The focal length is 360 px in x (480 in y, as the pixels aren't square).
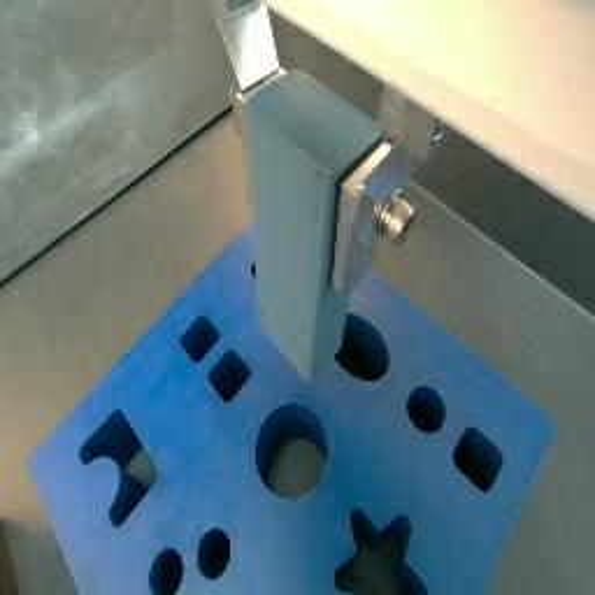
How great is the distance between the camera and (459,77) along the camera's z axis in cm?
7.1

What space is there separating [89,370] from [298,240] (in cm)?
25.9

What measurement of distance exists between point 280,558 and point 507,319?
226mm

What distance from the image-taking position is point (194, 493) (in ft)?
0.683

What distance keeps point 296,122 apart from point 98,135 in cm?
36.2

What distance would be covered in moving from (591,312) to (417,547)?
0.713ft

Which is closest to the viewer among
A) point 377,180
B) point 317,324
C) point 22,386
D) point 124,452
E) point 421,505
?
point 377,180

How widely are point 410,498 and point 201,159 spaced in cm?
34.6

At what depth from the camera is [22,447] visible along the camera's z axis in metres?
0.286

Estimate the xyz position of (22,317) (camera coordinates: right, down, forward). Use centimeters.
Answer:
(-25.7, 1.4, 34.4)

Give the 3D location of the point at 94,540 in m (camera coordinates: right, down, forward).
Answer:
(-0.111, 0.103, 0.202)

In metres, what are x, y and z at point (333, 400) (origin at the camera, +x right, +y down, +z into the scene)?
(0.026, 0.048, 0.224)

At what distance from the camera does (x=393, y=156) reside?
0.107 meters

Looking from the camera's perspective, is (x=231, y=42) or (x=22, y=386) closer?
(x=231, y=42)

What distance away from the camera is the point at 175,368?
246 mm

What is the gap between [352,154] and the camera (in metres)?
0.108

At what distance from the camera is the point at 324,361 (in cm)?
17.6

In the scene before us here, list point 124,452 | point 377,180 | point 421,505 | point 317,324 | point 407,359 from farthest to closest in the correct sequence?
point 124,452 → point 407,359 → point 421,505 → point 317,324 → point 377,180

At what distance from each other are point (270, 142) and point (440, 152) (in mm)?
268

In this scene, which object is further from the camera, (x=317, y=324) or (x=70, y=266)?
(x=70, y=266)

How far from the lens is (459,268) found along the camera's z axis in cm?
31.7

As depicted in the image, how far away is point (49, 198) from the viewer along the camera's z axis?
14.82 inches

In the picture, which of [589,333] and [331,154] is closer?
[331,154]
